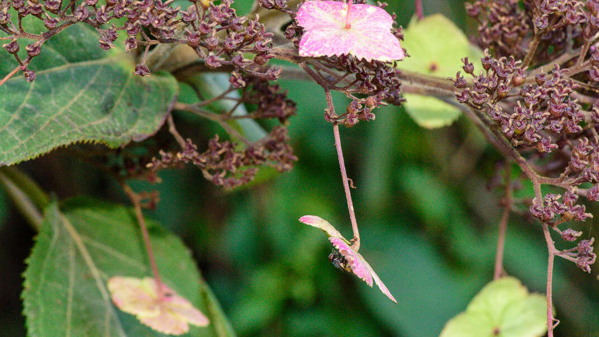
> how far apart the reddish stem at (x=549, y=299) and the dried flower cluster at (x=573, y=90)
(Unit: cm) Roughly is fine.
5 cm
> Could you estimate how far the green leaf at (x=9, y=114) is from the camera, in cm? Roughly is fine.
29 cm
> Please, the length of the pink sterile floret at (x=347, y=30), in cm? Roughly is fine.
2 cm
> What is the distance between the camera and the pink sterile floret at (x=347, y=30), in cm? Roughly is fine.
27 cm
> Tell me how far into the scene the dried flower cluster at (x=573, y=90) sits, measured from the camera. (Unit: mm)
294 mm
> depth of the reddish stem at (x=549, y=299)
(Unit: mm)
290 mm
